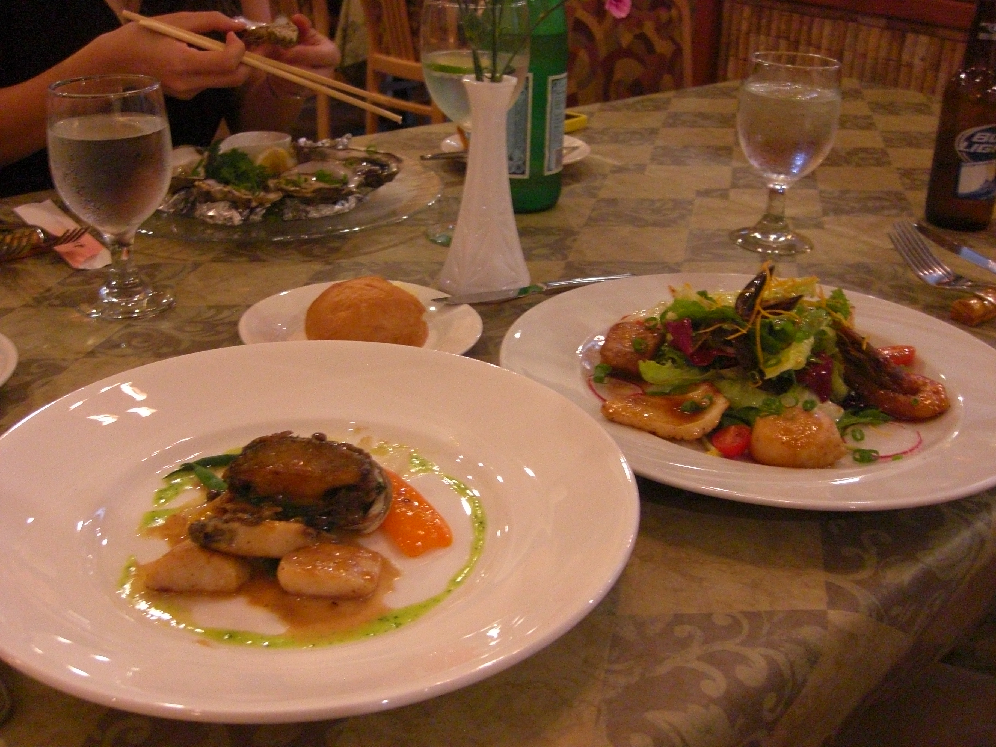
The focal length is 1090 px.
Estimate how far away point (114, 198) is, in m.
0.69
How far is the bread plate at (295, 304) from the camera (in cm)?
70.7
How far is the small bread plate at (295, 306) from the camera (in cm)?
70.7
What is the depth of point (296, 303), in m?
0.70
